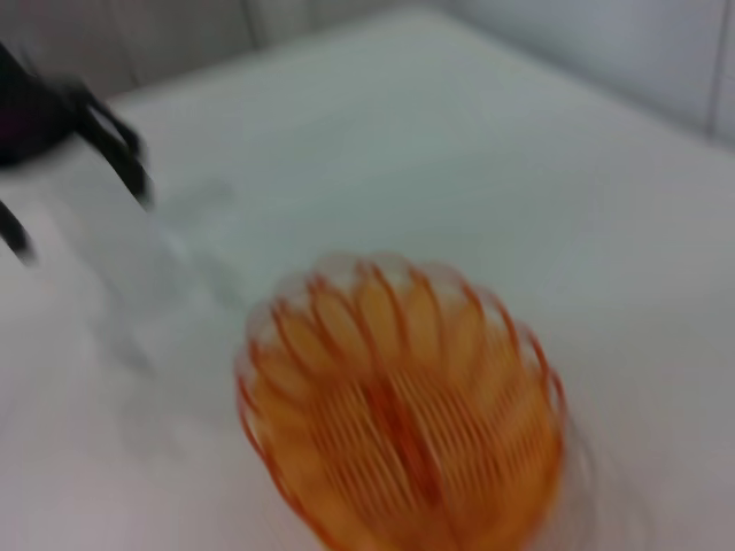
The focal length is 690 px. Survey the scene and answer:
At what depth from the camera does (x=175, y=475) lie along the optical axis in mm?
358

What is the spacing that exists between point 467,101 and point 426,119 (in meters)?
0.048

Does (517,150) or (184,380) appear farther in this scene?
(517,150)

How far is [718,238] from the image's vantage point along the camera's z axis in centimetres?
45.3

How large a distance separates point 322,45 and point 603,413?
578 mm

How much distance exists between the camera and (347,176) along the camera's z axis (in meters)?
0.568

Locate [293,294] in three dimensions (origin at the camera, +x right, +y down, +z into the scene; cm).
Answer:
(-5.4, 1.1, 46.0)

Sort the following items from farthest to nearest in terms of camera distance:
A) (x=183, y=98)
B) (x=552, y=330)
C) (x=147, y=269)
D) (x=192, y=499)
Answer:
(x=183, y=98), (x=147, y=269), (x=552, y=330), (x=192, y=499)

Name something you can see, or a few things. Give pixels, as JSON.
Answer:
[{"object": "basket", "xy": [402, 406]}]

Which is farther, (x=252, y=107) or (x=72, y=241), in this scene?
(x=252, y=107)

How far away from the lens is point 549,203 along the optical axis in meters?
0.505

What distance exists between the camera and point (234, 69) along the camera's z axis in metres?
0.773

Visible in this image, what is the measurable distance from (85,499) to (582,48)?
574mm

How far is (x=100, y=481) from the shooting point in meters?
0.361

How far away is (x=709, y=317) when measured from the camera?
1.312 ft

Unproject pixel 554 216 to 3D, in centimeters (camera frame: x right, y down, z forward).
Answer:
(12.6, -4.3, 49.3)

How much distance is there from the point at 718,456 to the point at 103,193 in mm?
495

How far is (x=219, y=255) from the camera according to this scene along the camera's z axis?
504 millimetres
